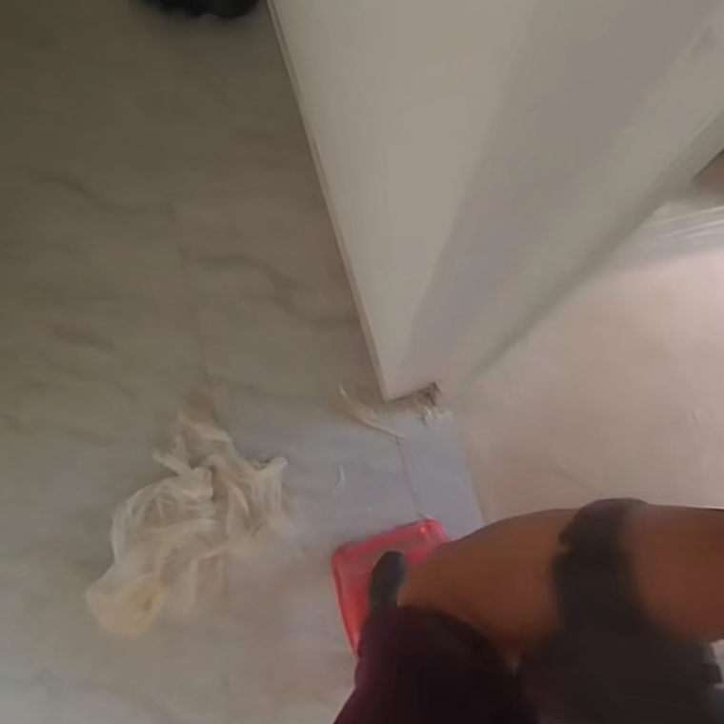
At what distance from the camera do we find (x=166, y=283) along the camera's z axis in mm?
1981

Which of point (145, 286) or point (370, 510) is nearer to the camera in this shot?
point (370, 510)

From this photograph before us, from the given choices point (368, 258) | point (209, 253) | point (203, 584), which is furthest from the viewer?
point (209, 253)

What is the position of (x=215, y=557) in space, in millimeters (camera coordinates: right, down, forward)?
(-443, 594, 1675)

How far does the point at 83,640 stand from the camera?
5.313 feet

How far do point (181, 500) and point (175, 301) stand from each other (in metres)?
0.724

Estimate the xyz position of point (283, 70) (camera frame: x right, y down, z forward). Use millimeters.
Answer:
(-291, -1079, 2047)

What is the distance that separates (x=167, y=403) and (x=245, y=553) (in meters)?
0.654

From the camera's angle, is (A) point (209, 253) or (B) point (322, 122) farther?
(A) point (209, 253)

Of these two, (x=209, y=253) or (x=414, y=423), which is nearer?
(x=414, y=423)

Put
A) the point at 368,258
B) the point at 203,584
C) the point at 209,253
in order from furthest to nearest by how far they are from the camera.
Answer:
the point at 209,253 → the point at 368,258 → the point at 203,584

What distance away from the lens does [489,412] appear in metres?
1.841

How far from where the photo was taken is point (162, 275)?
197.8 cm

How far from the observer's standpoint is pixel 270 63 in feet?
6.674

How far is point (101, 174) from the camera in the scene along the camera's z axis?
187.9 centimetres

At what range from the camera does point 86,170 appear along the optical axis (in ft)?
6.064

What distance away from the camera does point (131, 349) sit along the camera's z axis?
6.400 ft

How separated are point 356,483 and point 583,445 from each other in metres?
0.821

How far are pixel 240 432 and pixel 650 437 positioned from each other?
1.438 m

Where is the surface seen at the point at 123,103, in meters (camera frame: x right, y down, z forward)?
(-0.823, -0.893, 1.906)

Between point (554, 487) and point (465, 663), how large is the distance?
5.939ft

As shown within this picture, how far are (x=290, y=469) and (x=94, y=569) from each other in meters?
0.623

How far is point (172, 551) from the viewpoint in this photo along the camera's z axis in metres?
1.646
